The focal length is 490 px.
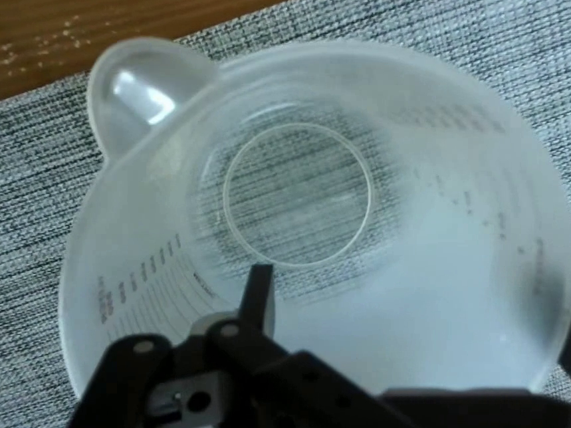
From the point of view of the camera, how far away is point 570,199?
23.6cm

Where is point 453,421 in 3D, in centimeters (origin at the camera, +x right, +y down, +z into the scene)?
(3.0, 3.8, 8.7)

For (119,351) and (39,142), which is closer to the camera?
(119,351)

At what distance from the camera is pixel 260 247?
0.238 metres

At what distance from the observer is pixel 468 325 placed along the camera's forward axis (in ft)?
0.561

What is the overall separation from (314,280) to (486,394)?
0.501ft

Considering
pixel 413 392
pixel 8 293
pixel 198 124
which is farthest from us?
pixel 8 293

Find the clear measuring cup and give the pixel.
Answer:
[309,191]

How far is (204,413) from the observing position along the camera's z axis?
0.115 metres

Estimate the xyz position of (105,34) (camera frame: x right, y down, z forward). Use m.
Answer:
(-0.074, -0.074, 0.206)

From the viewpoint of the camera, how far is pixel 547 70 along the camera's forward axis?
8.49 inches

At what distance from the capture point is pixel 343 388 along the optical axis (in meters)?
0.088

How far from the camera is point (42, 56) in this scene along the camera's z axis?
209mm

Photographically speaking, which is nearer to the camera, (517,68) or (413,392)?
(413,392)

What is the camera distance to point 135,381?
9.8 centimetres

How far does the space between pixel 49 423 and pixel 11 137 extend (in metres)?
0.152

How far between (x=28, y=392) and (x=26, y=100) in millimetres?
150

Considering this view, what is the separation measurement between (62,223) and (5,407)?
110 mm
